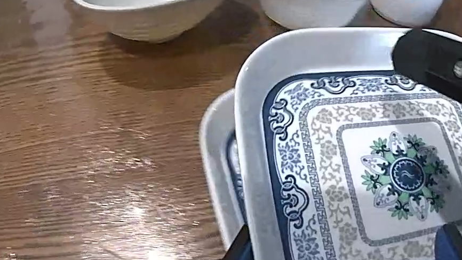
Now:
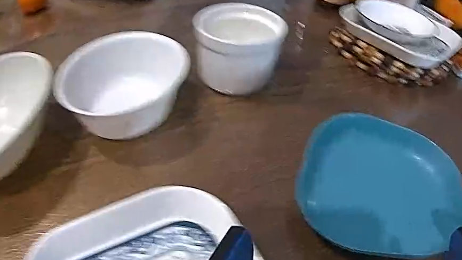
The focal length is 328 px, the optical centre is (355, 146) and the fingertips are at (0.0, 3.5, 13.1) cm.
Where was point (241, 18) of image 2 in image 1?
out of view
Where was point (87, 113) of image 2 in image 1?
out of view
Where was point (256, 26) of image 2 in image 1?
out of view
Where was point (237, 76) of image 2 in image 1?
[409, 7]
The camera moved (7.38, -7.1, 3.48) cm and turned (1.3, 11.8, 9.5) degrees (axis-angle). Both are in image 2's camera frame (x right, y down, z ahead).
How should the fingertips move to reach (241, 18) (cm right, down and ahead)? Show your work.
Match in image 1: out of view, so can't triangulate
Depth ≈ 29.9 cm
Right of the camera ≈ -11.4 cm
Down from the camera ≈ -13.0 cm
From the fingertips = (right, down, depth) − fingertips = (-11.4, -13.0, 29.9) − (0.0, 3.5, 13.1) = (-11.4, -16.5, 16.8) cm
Is that point where the fingertips would close? no
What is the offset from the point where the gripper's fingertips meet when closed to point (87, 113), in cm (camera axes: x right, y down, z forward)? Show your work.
Match in image 1: out of view, so can't triangulate
Depth ≈ 16.6 cm
Right of the camera ≈ -18.2 cm
Down from the camera ≈ -2.2 cm
From the fingertips = (right, down, depth) − fingertips = (-18.2, -2.2, 16.6) − (0.0, 3.5, 13.1) = (-18.2, -5.7, 3.5) cm
Is that point where the fingertips would close? no
